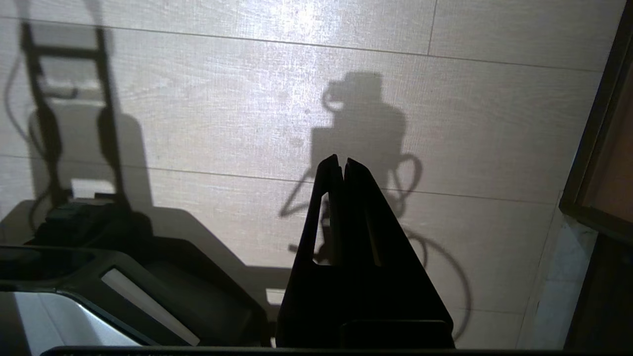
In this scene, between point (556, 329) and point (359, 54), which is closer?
point (359, 54)

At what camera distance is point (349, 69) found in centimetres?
44.4

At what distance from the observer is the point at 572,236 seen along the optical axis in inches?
19.77

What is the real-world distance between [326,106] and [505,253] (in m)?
0.367

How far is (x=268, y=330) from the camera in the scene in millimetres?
551

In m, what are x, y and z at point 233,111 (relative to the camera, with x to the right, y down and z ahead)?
(-0.122, -0.099, 0.461)

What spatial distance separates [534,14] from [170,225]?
607 mm

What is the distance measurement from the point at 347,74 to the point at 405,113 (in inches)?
3.92

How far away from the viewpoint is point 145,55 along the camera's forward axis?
17.47 inches

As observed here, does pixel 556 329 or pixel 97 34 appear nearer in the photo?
pixel 97 34

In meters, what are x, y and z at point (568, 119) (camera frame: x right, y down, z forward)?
(0.364, -0.088, 0.455)

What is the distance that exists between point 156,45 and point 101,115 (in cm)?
13.4

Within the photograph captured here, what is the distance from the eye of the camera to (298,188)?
488 mm

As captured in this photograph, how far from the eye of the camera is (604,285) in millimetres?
495

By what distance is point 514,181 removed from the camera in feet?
1.568

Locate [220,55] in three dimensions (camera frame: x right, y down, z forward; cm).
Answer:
(-13.5, -17.3, 44.2)

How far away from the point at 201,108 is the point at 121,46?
13.4 cm

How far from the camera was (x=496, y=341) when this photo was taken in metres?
0.547

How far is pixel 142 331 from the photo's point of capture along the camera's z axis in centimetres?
28.4
